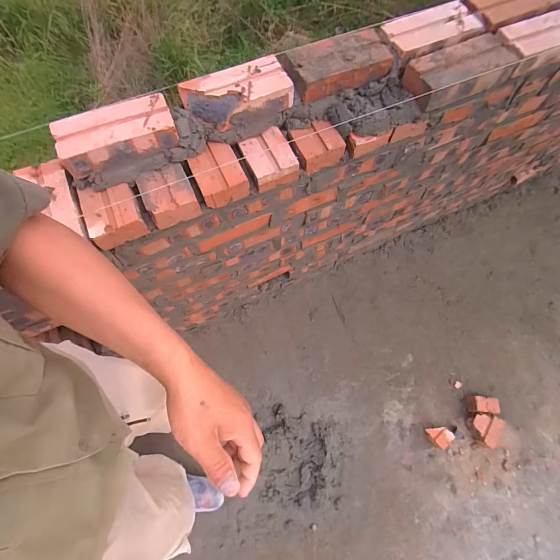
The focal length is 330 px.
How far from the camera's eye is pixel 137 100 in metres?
0.600

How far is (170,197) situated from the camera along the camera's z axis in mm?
611

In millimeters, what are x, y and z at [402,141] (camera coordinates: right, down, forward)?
(277, -311, 733)

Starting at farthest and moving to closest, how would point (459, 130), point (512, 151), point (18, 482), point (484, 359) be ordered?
point (484, 359) > point (512, 151) > point (459, 130) > point (18, 482)

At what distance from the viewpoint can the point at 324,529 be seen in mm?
1054

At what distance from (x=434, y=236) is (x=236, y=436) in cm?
130.8

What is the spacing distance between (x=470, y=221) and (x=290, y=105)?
1.093 metres

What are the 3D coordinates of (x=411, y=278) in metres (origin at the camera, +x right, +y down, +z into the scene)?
(0.535, -0.005, 1.322)

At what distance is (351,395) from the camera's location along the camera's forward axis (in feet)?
3.896

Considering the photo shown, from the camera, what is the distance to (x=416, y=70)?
25.40 inches

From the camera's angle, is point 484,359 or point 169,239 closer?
point 169,239

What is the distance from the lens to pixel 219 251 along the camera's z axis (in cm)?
82.3

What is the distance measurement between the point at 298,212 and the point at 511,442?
3.618 ft

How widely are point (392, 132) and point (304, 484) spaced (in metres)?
1.069

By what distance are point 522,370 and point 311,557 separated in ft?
3.248

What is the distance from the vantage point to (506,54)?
0.637 m

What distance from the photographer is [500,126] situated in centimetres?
86.0

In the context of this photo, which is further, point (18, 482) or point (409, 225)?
point (409, 225)

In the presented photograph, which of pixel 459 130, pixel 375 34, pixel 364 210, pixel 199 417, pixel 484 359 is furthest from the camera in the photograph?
pixel 484 359

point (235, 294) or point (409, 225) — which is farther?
point (409, 225)

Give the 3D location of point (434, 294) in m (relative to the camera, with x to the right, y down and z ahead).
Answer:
(0.618, 0.056, 1.301)

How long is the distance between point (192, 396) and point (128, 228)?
0.396m

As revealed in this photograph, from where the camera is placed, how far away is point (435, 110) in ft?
2.224
